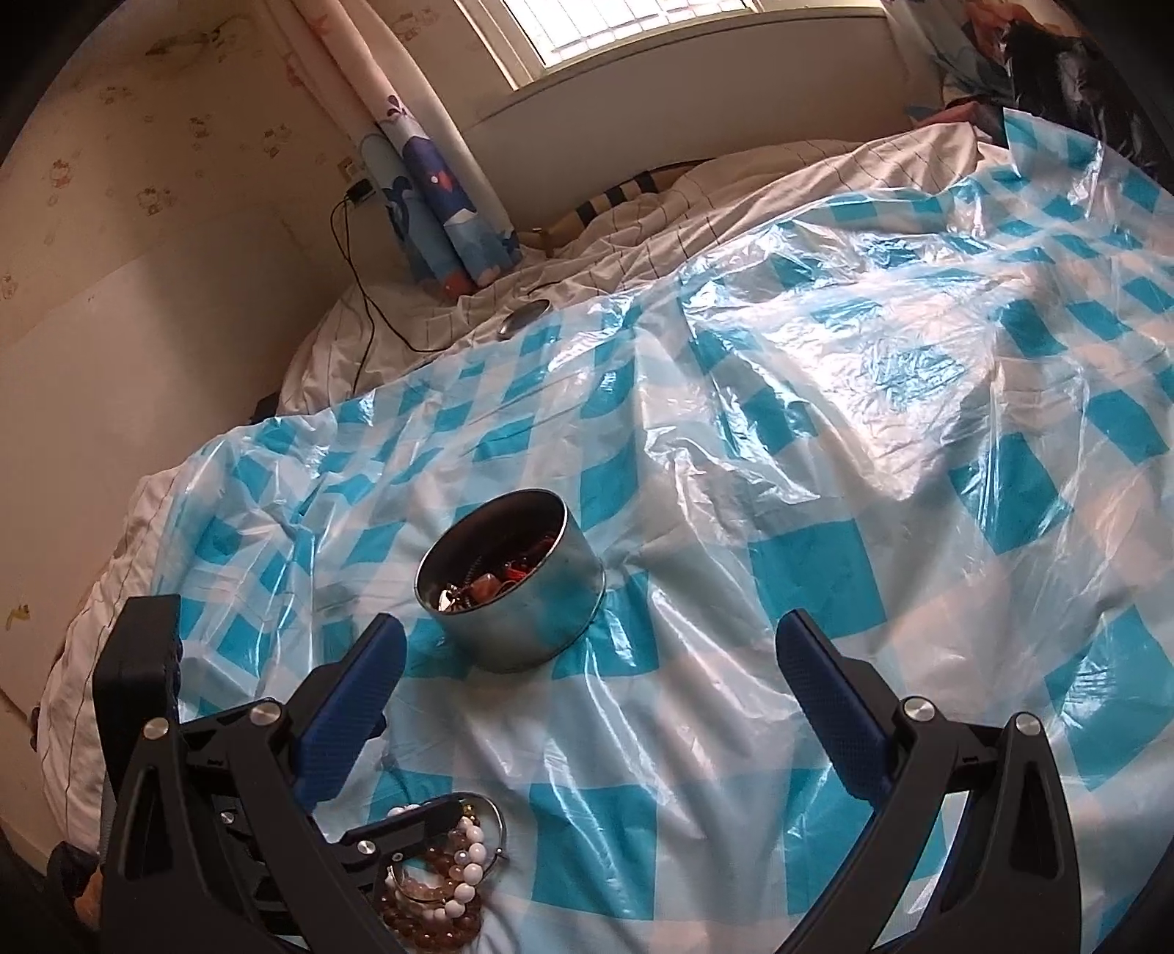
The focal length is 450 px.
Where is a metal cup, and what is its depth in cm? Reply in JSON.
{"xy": [527, 624], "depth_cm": 21.2}
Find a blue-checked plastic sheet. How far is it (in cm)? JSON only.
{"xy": [894, 415], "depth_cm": 20.5}
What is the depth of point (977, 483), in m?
0.152
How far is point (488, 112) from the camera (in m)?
0.764
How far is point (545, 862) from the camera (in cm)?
13.6
